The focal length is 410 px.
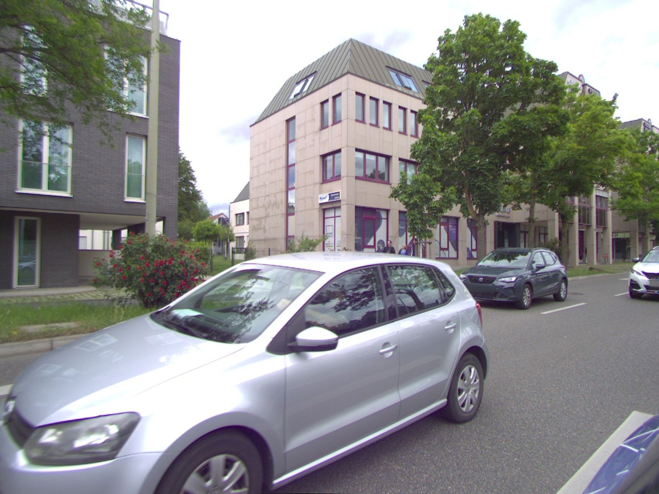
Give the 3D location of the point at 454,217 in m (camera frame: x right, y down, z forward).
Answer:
(9.07, -2.04, 30.42)

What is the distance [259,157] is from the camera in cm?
3185

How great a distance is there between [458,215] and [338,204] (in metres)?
10.9

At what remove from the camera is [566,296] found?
1236 centimetres

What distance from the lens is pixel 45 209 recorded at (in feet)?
48.8

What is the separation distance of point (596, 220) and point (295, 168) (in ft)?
91.0

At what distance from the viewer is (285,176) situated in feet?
94.5

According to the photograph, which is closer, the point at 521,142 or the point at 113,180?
the point at 113,180

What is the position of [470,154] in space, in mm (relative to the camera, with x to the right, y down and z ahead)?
(5988, -3797, 17763)

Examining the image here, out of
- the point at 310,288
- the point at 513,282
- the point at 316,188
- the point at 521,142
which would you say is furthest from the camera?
the point at 316,188

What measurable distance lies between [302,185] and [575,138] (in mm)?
15284

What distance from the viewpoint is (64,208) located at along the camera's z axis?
1466 cm

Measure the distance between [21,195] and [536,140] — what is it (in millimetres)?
19656

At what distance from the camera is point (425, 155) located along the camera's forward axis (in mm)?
14990

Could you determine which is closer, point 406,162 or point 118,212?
point 118,212

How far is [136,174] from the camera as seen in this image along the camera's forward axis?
54.3 feet

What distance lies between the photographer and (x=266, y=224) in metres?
30.8

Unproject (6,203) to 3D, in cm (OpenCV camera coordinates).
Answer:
(-1125, -144, 1360)

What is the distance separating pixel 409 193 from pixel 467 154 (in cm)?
462

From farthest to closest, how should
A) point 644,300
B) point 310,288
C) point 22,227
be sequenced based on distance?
point 22,227
point 644,300
point 310,288

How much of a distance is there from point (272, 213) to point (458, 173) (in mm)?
14925

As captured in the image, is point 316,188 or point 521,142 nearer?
point 521,142

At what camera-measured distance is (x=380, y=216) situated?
2568cm
